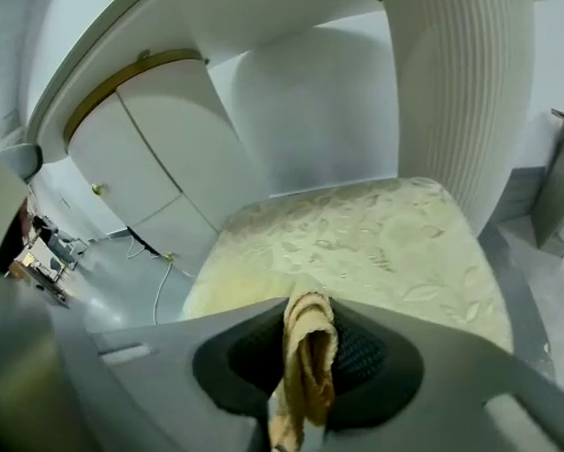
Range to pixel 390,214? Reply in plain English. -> 16.2 centimeters from the camera.
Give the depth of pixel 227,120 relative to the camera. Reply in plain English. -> Approximately 38.7 centimeters.
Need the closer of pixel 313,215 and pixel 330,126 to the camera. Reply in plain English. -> Closer: pixel 313,215
